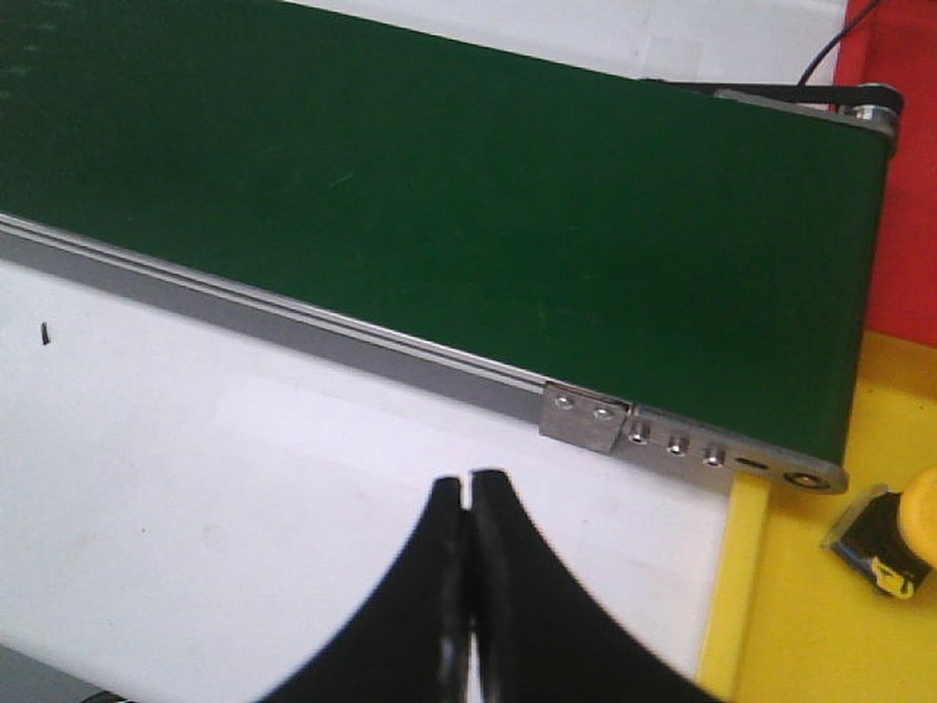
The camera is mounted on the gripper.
I need to move sideways to line up with the yellow tray at (801, 630), and the move is 13.6 centimeters right.
To face the yellow tray at (801, 630) head-on, the arm should shift in its camera frame down.
In the pointing direction, the distance still to close between the jaws and the yellow tray at (801, 630) is 14.3 centimeters.
